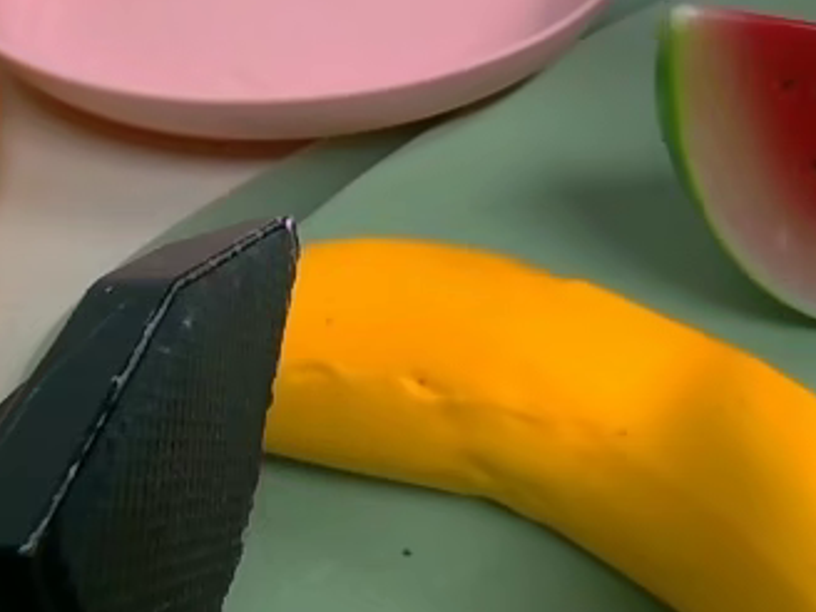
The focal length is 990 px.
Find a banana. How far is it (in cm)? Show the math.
Location: (471, 371)
Edge pixels: (673, 609), (793, 385)
Span in the image = sqrt((793 - 673)^2 + (609 - 385)^2) = 254 px
Physical span: about 3.7 cm
Depth = focal length * physical span / span in the image = 990 * 3.7 / 254 = 14.4 cm
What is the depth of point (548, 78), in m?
0.27
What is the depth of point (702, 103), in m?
0.18
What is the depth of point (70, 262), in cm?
21.4
